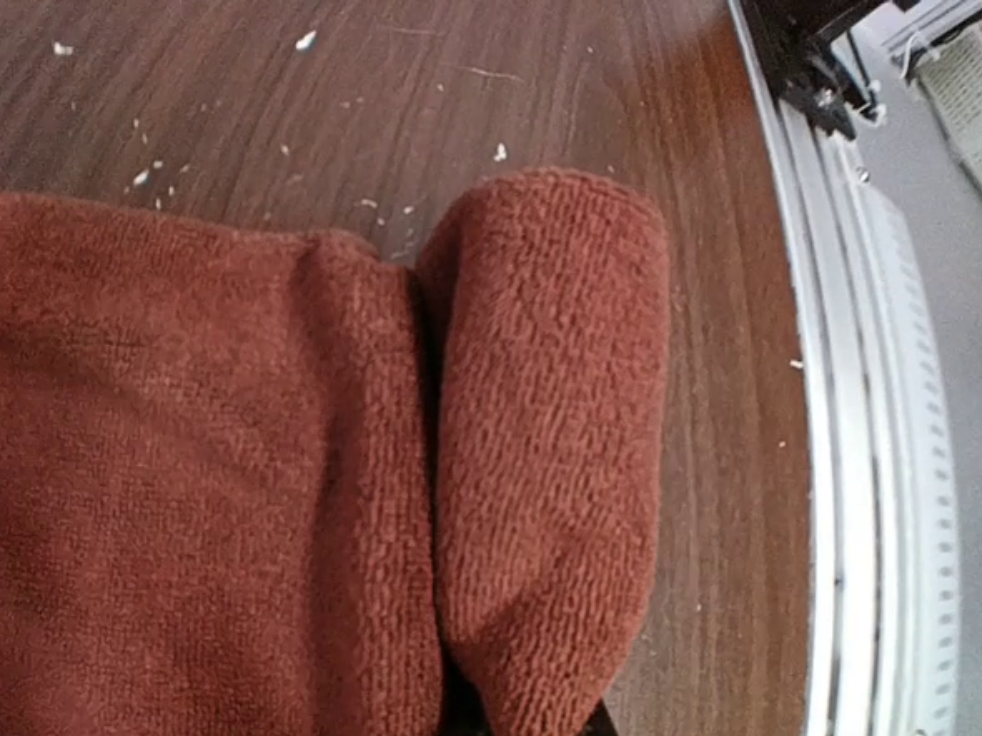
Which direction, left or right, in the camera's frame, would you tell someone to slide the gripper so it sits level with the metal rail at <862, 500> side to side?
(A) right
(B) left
A
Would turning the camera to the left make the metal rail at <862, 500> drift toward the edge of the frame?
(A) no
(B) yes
B
